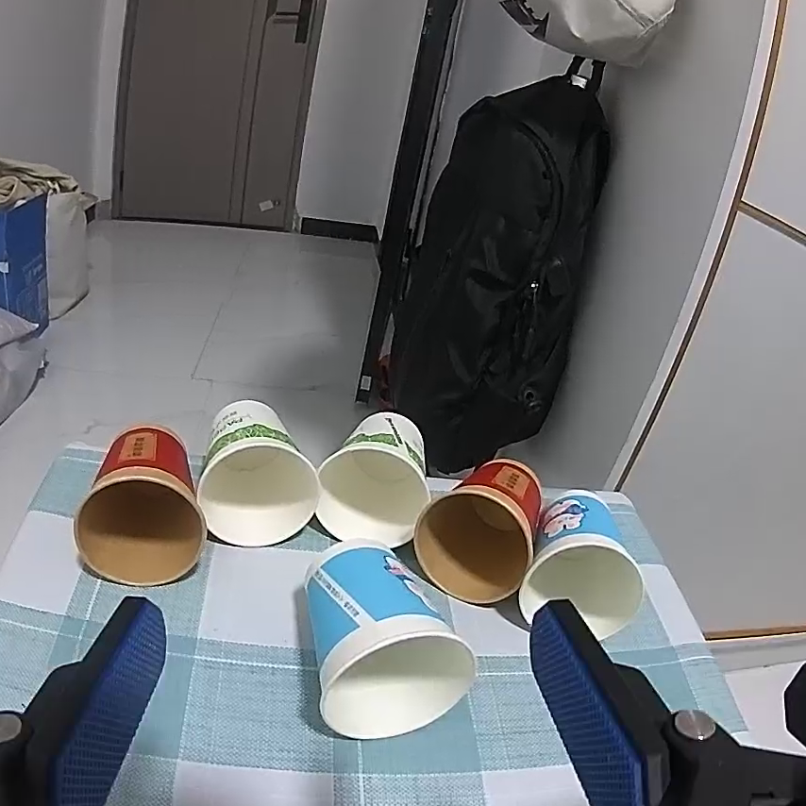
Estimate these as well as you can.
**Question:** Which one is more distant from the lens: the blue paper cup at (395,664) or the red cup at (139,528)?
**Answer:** the red cup

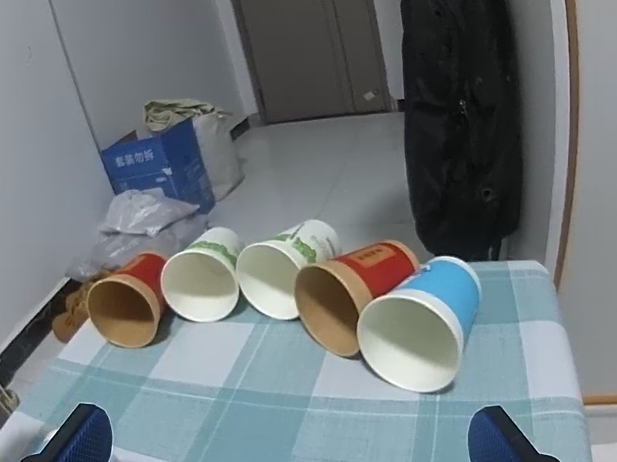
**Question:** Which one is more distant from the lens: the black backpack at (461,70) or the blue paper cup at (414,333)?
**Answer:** the black backpack

